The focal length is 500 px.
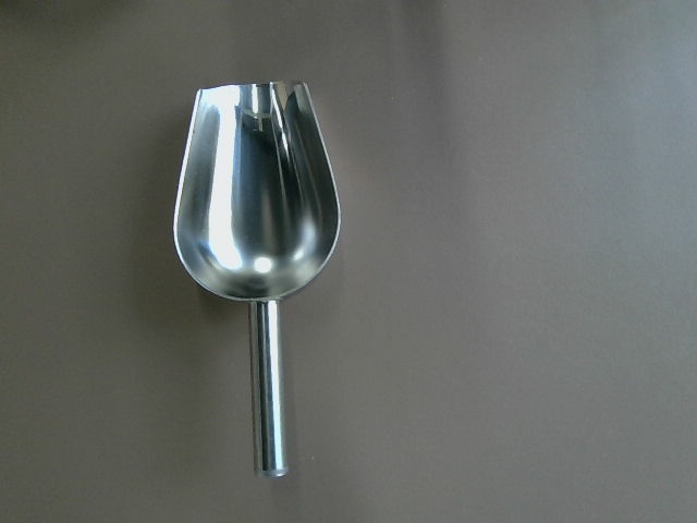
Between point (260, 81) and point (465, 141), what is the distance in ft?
0.462

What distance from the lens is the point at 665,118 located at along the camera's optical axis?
32.6 cm

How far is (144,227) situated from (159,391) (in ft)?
0.359

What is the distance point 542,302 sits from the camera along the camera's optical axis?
1.071 feet

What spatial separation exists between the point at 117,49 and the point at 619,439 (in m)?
0.418

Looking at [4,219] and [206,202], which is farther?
[4,219]

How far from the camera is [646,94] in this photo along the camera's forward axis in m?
0.327

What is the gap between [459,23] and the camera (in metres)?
0.331

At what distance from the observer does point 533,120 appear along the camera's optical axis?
329mm

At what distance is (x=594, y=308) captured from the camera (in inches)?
12.80

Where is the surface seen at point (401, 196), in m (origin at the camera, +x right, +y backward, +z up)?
(0.034, -0.331, 0.042)

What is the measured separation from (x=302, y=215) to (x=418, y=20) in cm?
15.3

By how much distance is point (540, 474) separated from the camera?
32.4 centimetres

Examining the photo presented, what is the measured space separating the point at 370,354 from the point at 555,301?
0.125 m

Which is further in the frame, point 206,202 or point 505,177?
point 505,177

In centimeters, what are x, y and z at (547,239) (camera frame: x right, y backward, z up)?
(12.8, -32.7, 1.3)

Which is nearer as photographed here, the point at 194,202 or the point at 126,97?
the point at 194,202

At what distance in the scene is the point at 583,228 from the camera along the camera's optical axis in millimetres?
326

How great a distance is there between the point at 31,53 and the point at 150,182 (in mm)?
121

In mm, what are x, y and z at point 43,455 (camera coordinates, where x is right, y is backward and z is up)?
(-204, -334, -131)

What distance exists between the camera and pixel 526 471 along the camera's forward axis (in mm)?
324
